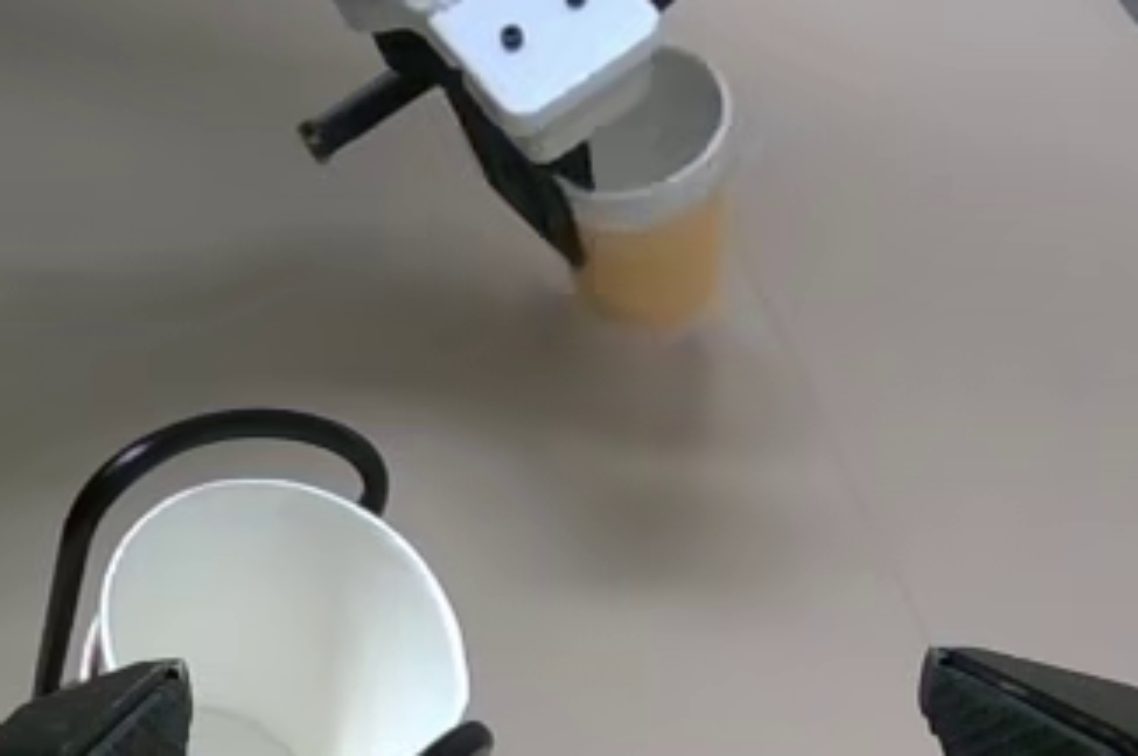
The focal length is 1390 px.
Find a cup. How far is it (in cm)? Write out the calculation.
Position in the image: (656, 201)
Edges: (593, 181), (725, 195)
Size in the image = sqrt((725 - 593)^2 + (195 - 181)^2) = 133 px
Physical size ≈ 4.2 cm
Distance from the camera = focal length * physical size / size in the image = 1390 * 4.2 / 133 = 43.9 cm
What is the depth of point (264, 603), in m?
0.291
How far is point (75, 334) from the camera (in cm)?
42.1
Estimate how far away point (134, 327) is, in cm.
42.7
